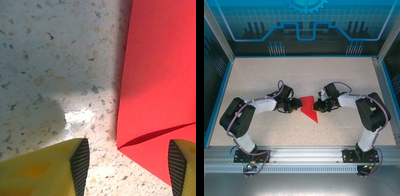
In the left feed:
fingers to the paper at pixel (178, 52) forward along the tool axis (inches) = 2
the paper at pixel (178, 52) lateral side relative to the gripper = right
